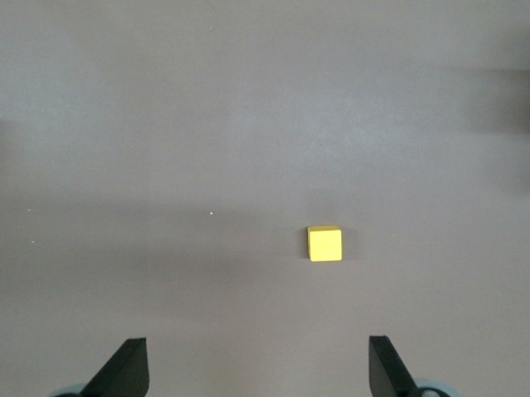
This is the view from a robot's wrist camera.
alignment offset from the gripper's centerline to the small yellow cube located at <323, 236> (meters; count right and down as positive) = [0.078, 0.038]
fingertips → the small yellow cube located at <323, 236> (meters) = 0.441
